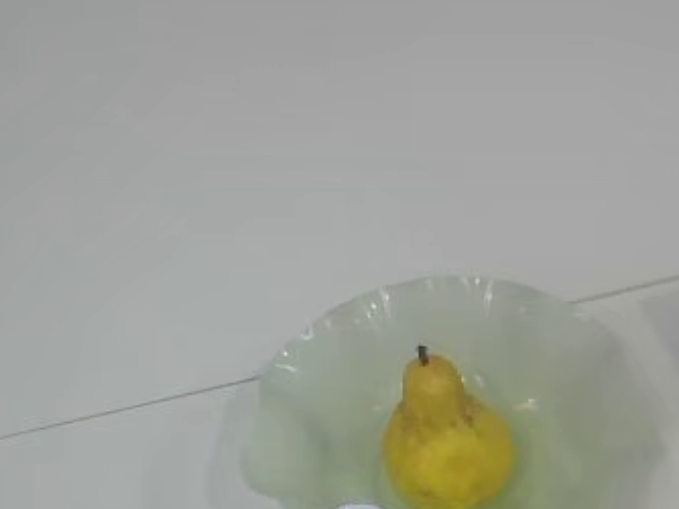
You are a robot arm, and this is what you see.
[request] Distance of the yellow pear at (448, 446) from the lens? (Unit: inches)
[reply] 20.1in.
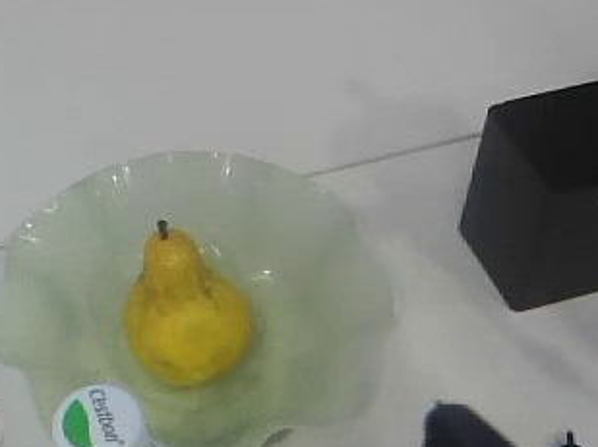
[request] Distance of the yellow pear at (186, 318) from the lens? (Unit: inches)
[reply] 19.6in.
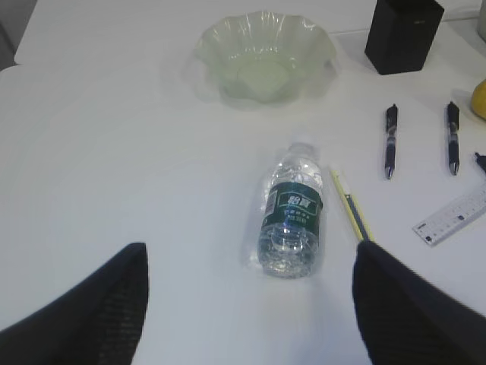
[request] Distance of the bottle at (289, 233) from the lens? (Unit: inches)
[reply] 14.4in.
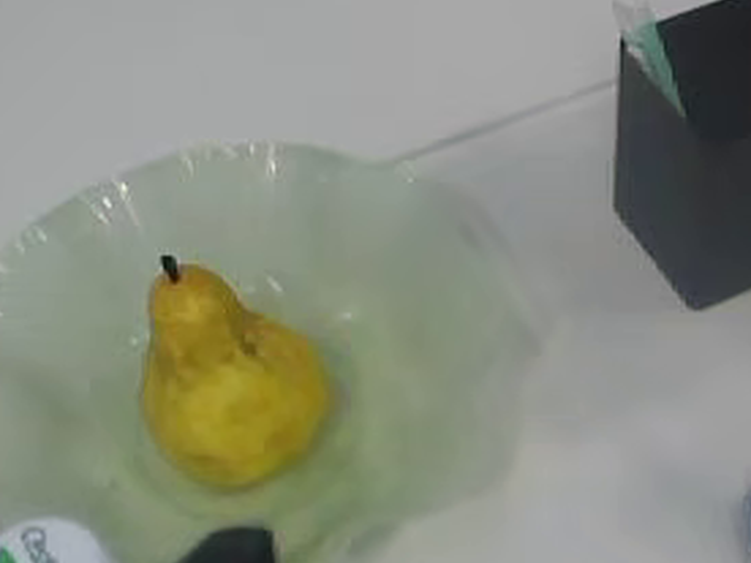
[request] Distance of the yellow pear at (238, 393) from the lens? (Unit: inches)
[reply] 19.1in.
